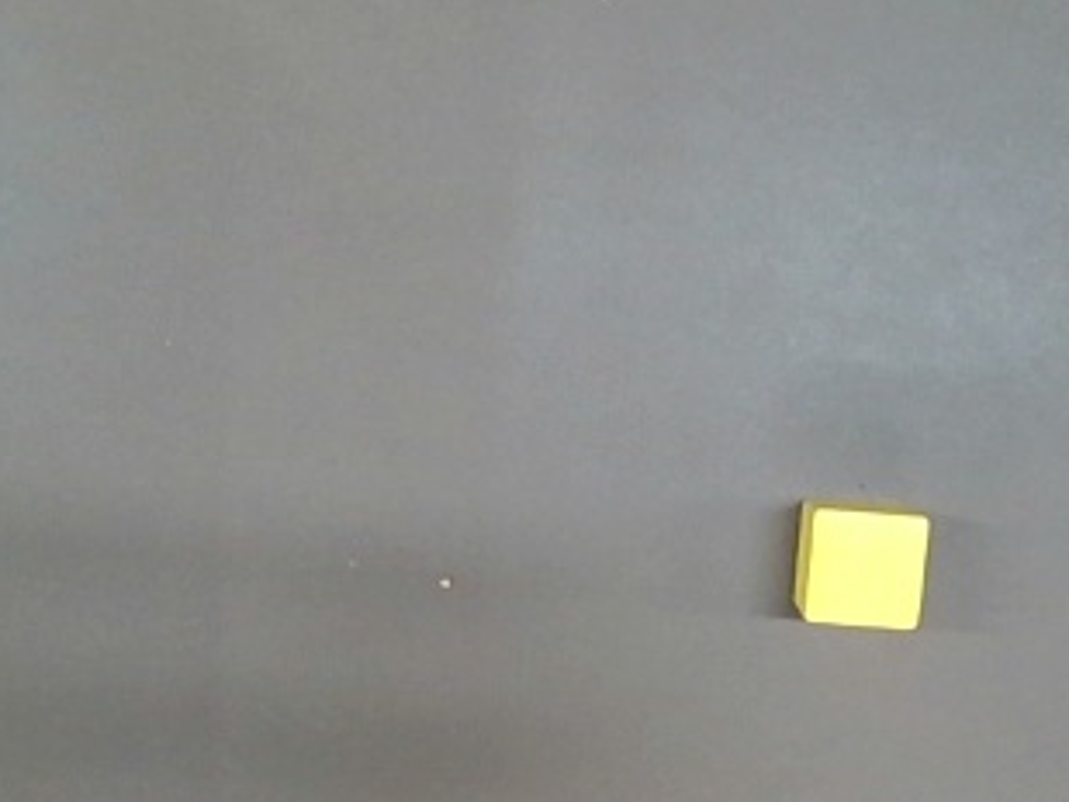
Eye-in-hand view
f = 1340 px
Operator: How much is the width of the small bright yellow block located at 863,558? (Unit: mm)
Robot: About 56 millimetres
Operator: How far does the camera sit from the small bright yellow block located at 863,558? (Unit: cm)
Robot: About 57.2 centimetres
